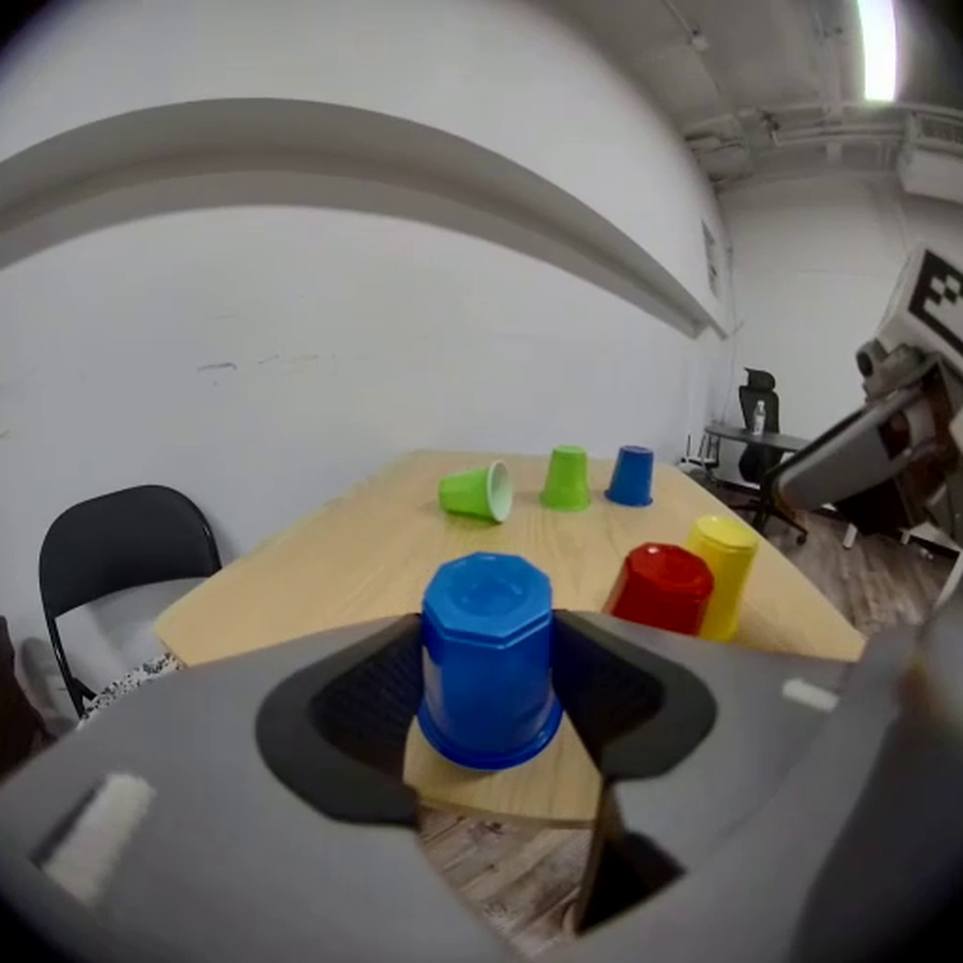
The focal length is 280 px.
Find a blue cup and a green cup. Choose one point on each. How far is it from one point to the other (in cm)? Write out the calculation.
Blue cup: at (488, 710), depth ≈ 8.0 cm
Green cup: at (480, 493), depth ≈ 31.3 cm
Gap in the image plane ≈ 6.1 cm
Depth gap = 31.3 - 8.0 = 23.3 cm
Straight-line distance = √(gap in the image plane² + depth gap²) = √(6.1² + 23.3²) = 24.1 cm
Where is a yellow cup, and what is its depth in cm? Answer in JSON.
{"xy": [726, 542], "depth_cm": 14.7}
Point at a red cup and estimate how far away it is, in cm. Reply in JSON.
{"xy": [664, 584], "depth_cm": 12.1}
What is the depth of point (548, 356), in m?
0.879
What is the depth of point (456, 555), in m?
0.270
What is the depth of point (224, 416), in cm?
42.9
